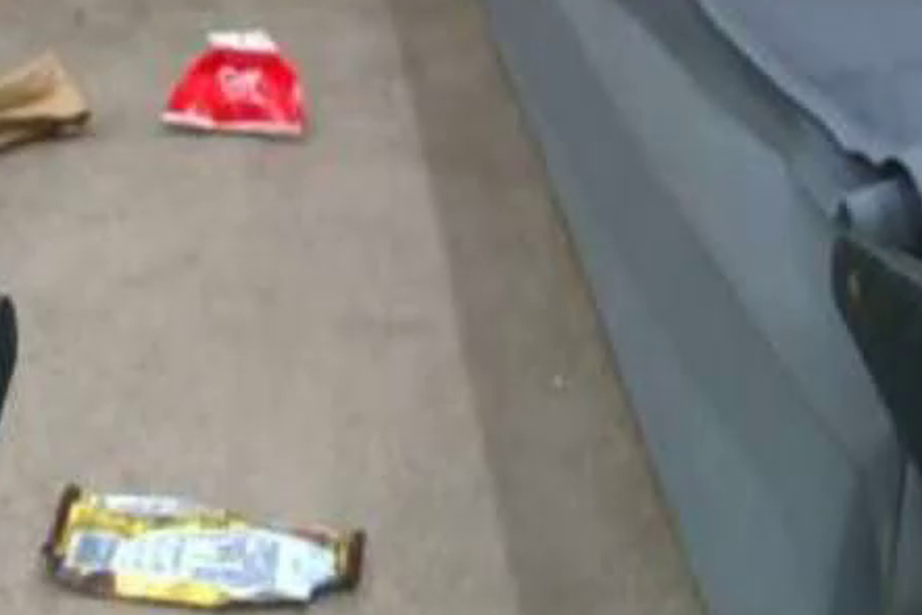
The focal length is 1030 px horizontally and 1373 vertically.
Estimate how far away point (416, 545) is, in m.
0.69
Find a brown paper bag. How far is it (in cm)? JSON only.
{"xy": [7, 107], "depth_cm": 114.7}
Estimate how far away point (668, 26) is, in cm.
64.1
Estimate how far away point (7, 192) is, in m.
1.08
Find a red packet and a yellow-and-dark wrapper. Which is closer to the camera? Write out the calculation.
Red packet: pixel (238, 80), depth ≈ 120.3 cm
Yellow-and-dark wrapper: pixel (203, 549), depth ≈ 67.0 cm
Comparison: 67.0 < 120.3
Closer: yellow-and-dark wrapper
